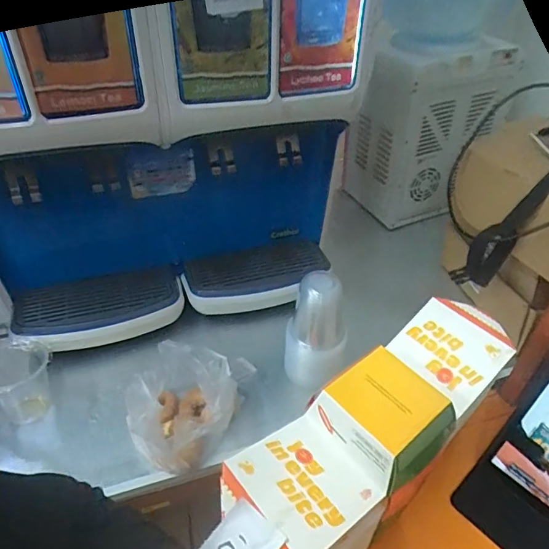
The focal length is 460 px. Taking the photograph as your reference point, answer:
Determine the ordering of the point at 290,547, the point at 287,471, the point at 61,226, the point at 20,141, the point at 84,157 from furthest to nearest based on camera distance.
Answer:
1. the point at 61,226
2. the point at 84,157
3. the point at 20,141
4. the point at 287,471
5. the point at 290,547

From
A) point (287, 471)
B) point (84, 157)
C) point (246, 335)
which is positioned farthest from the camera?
point (246, 335)

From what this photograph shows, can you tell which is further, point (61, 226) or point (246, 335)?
point (246, 335)

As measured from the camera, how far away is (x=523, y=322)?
2.319 ft

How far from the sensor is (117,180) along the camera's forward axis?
64.3 cm

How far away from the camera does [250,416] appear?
0.678 meters

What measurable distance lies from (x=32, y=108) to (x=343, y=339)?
1.564 feet

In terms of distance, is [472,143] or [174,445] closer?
[174,445]

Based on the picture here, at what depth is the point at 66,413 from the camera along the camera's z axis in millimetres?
670

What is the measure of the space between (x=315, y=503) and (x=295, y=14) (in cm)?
53.5

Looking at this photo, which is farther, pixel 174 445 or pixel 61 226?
pixel 61 226

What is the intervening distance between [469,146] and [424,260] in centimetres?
28.9

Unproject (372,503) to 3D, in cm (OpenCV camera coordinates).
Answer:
(8.8, 20.5, 40.9)

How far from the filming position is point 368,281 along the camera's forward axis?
1009 millimetres

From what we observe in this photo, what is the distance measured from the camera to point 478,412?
2.137 ft

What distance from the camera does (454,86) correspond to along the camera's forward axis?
87.2 cm

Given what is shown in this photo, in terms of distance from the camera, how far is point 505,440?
1.888 feet

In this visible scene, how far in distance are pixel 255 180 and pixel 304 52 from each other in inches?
9.78

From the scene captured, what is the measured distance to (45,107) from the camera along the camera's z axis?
1.693 feet

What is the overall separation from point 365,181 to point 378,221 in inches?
4.96

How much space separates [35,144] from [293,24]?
335 mm

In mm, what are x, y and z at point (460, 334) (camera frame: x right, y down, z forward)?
(211, 68, 518)

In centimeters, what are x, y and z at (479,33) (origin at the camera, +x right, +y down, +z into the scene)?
(40.9, -48.0, 90.8)
